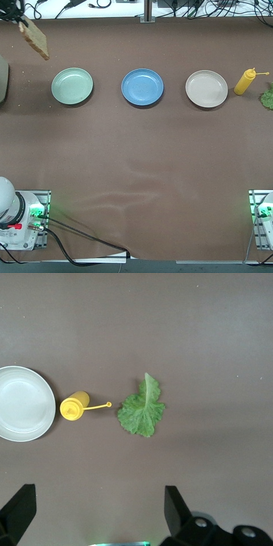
Fingertips: closer than 20 centimeters to the lettuce leaf located at 141,408?
Answer: no
